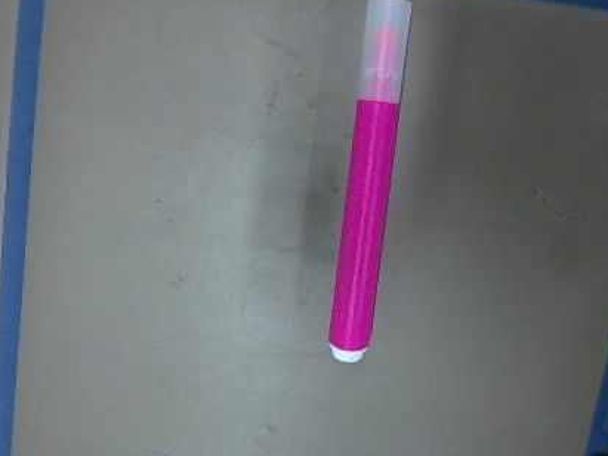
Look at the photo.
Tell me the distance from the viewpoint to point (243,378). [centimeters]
Approximately 27.8 centimeters.

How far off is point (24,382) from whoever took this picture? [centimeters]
Approximately 28.8 centimeters.

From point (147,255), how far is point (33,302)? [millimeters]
Approximately 52 millimeters.

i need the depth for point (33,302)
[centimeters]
Approximately 28.1 centimeters.

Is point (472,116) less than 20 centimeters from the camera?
No.

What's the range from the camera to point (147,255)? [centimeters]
Approximately 27.1 centimeters.

